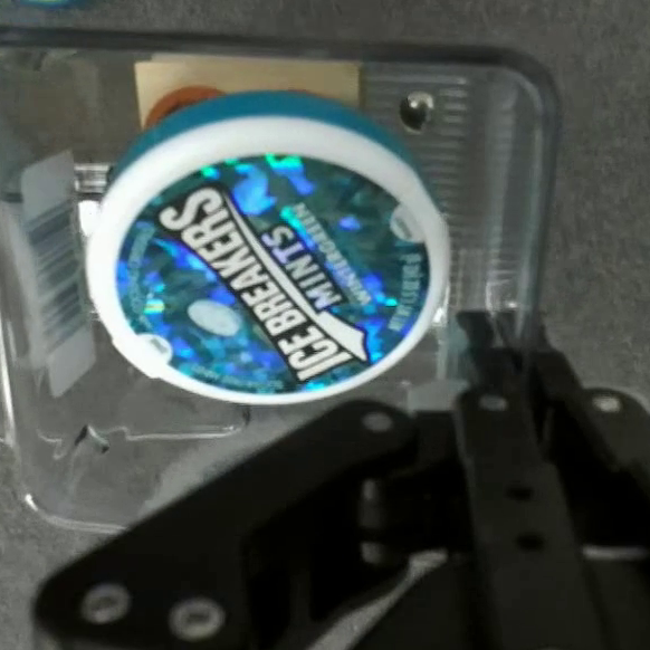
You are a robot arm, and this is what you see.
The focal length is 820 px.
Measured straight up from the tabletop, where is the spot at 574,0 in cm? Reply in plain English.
It's 0.0 cm up.
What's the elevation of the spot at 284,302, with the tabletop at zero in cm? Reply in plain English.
It's 18.6 cm up.
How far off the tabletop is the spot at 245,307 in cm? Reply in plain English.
It's 18.6 cm up.
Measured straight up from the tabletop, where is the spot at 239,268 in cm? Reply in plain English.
Its height is 18.7 cm.
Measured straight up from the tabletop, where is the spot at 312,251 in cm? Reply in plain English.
Its height is 18.6 cm.
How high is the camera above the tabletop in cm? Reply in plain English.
It's 33.3 cm up.
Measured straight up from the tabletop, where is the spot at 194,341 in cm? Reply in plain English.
It's 18.6 cm up.
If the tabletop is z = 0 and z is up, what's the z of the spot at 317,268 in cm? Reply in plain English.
It's 18.6 cm up.
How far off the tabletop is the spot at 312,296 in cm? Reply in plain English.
Its height is 18.5 cm.
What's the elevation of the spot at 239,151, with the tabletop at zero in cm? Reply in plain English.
It's 19.0 cm up.
